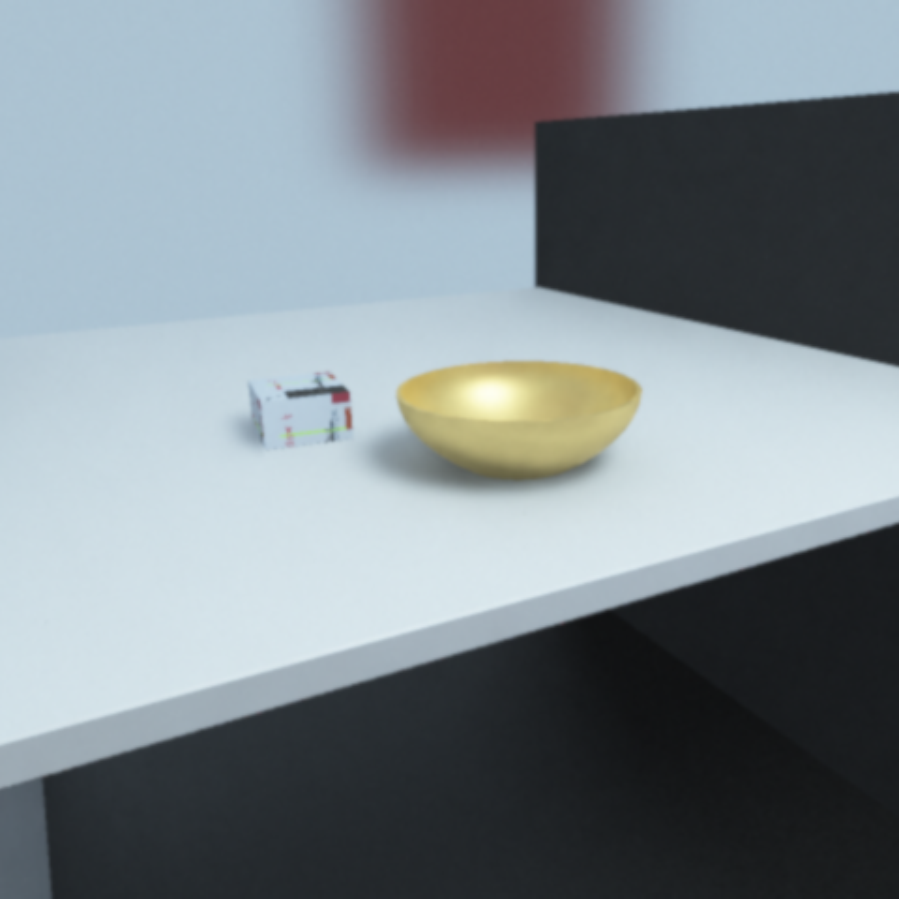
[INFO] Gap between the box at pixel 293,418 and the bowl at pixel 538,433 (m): 0.08 metres
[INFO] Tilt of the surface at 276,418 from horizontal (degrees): 90°
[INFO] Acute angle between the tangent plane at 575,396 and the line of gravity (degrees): 34°
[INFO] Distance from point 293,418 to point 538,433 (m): 0.30 metres
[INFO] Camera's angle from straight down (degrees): 72°
